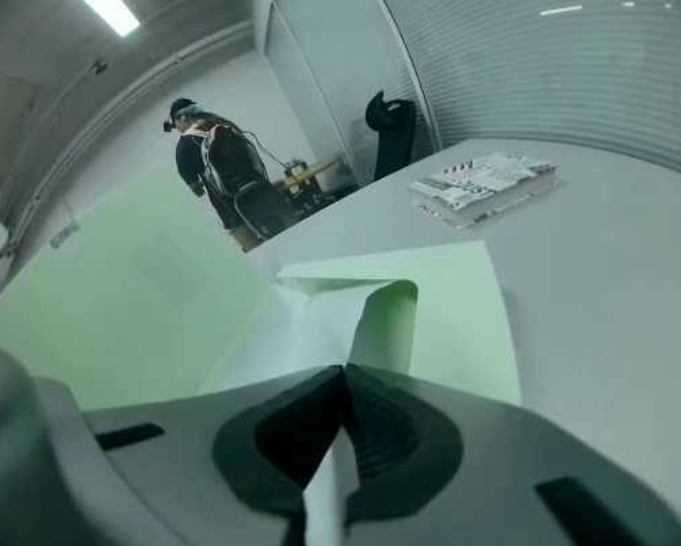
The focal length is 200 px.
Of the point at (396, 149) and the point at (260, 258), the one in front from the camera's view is the point at (260, 258).
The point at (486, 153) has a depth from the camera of 460 mm.
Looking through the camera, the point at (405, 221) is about 352 mm away.
